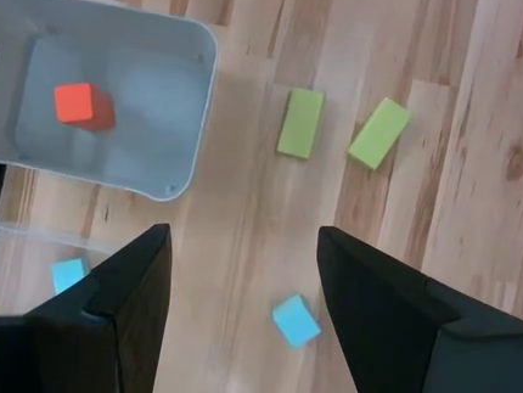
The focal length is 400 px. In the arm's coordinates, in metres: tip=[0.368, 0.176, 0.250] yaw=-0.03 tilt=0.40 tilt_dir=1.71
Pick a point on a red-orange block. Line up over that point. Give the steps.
Red-orange block: at (84, 102)
Spot straight below the gripper: (253, 211)
Error right in the image ≈ -0.133 m
Error up in the image ≈ 0.089 m
Image right, in the arm's axes = (cos(yaw), sin(yaw)) = (cos(-0.03), sin(-0.03)) = (1.000, -0.030)
Image up, in the arm's axes = (-sin(yaw), cos(yaw)) = (0.030, 1.000)
Move = error right × image right + error up × image up = -0.133 × (1.000, -0.030) + 0.089 × (0.030, 1.000) = (-0.130, 0.093) m
New position = tip + move = (0.368, 0.176) + (-0.130, 0.093) = (0.238, 0.269) m
Distance to move = √((-0.130)² + 0.093²) = 0.160 m
Already lined up (within 0.02 m)? 0.160 ≥ 0.02, so no
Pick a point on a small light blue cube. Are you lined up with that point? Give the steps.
Small light blue cube: at (299, 327)
Spot straight below the gripper: (253, 211)
Error right in the image ≈ 0.038 m
Error up in the image ≈ -0.098 m
Image right, in the arm's axes = (cos(yaw), sin(yaw)) = (cos(-0.03), sin(-0.03)) = (1.000, -0.030)
Image up, in the arm's axes = (-sin(yaw), cos(yaw)) = (0.030, 1.000)
Move = error right × image right + error up × image up = 0.038 × (1.000, -0.030) + (-0.098) × (0.030, 1.000) = (0.035, -0.099) m
New position = tip + move = (0.368, 0.176) + (0.035, -0.099) = (0.403, 0.077) m
Distance to move = √(0.035² + (-0.099)²) = 0.105 m
Lined up (within 0.02 m)? 0.105 ≥ 0.02, so no
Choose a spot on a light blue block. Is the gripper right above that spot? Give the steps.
Light blue block: at (67, 270)
Spot straight below the gripper: (253, 211)
Error right in the image ≈ -0.168 m
Error up in the image ≈ -0.052 m
Image right, in the arm's axes = (cos(yaw), sin(yaw)) = (cos(-0.03), sin(-0.03)) = (1.000, -0.030)
Image up, in the arm's axes = (-sin(yaw), cos(yaw)) = (0.030, 1.000)
Move = error right × image right + error up × image up = -0.168 × (1.000, -0.030) + (-0.052) × (0.030, 1.000) = (-0.170, -0.047) m
New position = tip + move = (0.368, 0.176) + (-0.170, -0.047) = (0.198, 0.129) m
Distance to move = √((-0.170)² + (-0.047)²) = 0.176 m
Lined up (within 0.02 m)? 0.176 ≥ 0.02, so no
